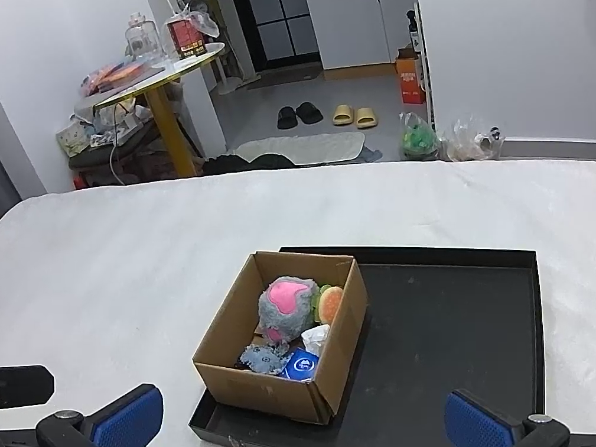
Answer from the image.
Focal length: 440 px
Q: how wide would u say the cardboard box located at (308,402) is
Reply in plain English.
A: That'd be about 7.2in.
Q: which of the cardboard box located at (308,402) and the black tray does the camera see from farther away
Reply in plain English.
A: The black tray is further away.
